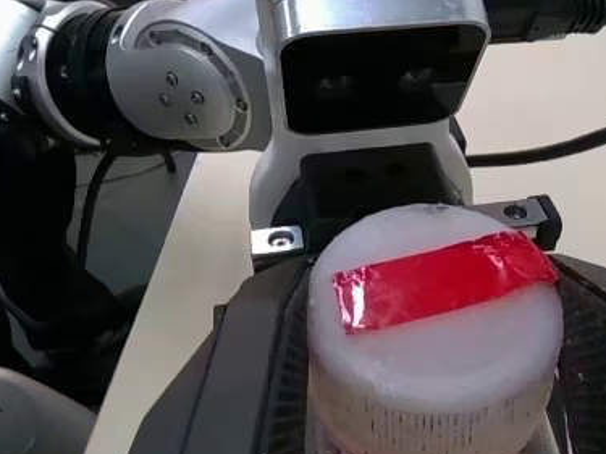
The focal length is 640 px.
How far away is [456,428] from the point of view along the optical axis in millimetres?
82

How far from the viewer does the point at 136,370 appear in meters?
0.32

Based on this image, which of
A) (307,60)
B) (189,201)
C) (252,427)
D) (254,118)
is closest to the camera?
(252,427)

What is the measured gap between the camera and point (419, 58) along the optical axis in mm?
121

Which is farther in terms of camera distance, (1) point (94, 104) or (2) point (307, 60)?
(1) point (94, 104)

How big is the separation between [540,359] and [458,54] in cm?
6.5

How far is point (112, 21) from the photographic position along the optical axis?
0.27 m

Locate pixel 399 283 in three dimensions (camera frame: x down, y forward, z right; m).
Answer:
(0.008, 0.085, 0.013)

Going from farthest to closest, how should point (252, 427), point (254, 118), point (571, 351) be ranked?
1. point (254, 118)
2. point (571, 351)
3. point (252, 427)

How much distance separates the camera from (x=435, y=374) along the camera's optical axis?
0.08m

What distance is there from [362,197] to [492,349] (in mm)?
68

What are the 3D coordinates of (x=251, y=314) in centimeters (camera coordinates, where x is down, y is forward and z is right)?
(1.1, 7.9, -0.6)

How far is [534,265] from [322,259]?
0.03 m

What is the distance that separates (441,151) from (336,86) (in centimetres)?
4.4

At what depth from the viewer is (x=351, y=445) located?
8.9 centimetres

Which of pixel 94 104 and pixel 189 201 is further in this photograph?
pixel 189 201

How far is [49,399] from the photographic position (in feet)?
1.49

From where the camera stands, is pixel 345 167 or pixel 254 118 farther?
pixel 254 118

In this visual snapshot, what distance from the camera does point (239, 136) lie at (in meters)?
0.25

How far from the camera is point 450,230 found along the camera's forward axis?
0.09 m

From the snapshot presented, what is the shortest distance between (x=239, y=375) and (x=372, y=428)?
0.03 metres

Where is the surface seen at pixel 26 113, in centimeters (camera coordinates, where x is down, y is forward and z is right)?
(-5.0, 28.8, -12.1)
